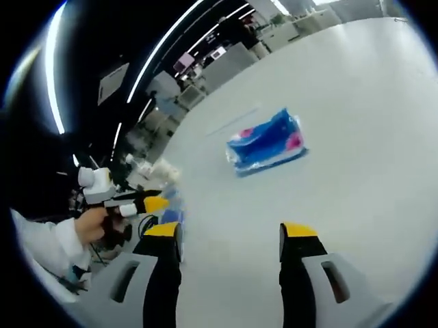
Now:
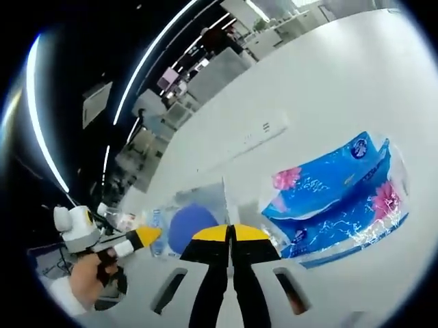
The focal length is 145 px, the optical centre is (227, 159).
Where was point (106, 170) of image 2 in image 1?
[116, 147]
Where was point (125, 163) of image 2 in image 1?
[135, 141]
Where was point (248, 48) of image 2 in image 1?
[263, 40]
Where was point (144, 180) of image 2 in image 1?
[152, 157]
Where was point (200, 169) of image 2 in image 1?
[204, 135]
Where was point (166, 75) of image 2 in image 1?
[182, 59]
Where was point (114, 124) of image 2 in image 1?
[128, 102]
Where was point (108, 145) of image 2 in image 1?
[120, 123]
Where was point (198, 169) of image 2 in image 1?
[203, 135]
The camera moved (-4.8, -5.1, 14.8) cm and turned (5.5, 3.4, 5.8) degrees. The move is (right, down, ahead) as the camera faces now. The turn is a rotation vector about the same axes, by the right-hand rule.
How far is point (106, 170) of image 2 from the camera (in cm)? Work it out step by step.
Same point in image 1: (116, 147)
Lens distortion: too large to triangulate
Estimated depth ≈ 371.3 cm
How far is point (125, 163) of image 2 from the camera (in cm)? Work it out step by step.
Same point in image 1: (135, 141)
Lens distortion: too large to triangulate
Estimated depth ≈ 428.2 cm
